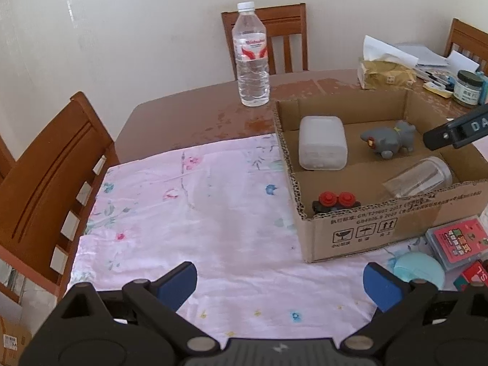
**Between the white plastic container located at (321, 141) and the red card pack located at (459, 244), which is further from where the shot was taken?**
white plastic container

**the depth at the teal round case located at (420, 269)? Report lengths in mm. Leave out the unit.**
239

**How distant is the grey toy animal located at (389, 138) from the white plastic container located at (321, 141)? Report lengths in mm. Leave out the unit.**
97

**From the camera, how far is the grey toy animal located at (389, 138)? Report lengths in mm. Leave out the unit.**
336

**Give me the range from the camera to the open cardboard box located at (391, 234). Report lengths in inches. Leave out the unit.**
10.5

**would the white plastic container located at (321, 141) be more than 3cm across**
yep

